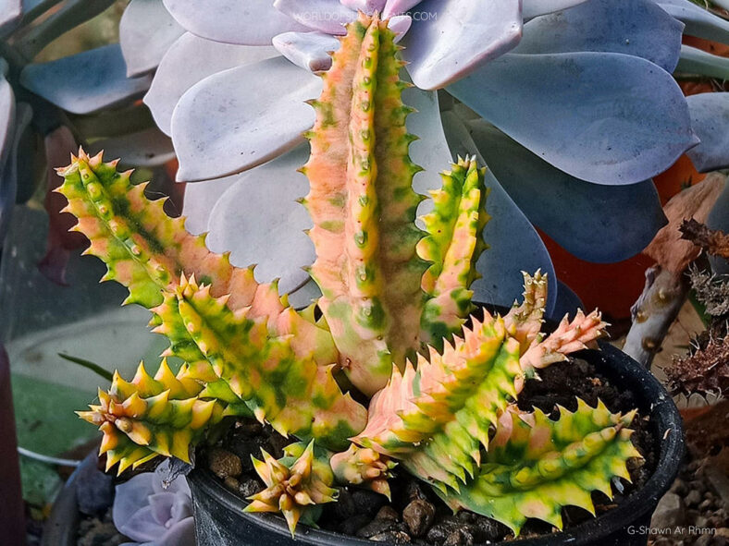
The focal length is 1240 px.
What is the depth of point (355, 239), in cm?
23.6
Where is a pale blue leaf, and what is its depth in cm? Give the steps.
Location: (586, 111)
Edge pixels: (454, 83), (695, 137)
Size in the image = sqrt((695 - 454)**2 + (137 - 83)**2) = 247 px
Physical size ~ 5.7 cm
Depth = focal length * physical size / size in the image = 1240 * 5.7 / 247 = 28.6 cm
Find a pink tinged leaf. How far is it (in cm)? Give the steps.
Location: (242, 118)
Edge pixels: (178, 153), (318, 78)
Size in the image = sqrt((318 - 178)**2 + (153 - 78)**2) = 159 px
Physical size ~ 3.7 cm
Depth = focal length * physical size / size in the image = 1240 * 3.7 / 159 = 28.9 cm
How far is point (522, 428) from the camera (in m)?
0.235
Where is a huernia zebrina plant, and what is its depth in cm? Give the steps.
Location: (355, 329)
Edge pixels: (59, 172), (628, 477)
Size in the image = sqrt((628 - 59)**2 + (477 - 172)**2) = 646 px
Physical size ~ 12.5 cm
Depth = focal length * physical size / size in the image = 1240 * 12.5 / 646 = 24.0 cm
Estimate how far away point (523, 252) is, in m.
0.298
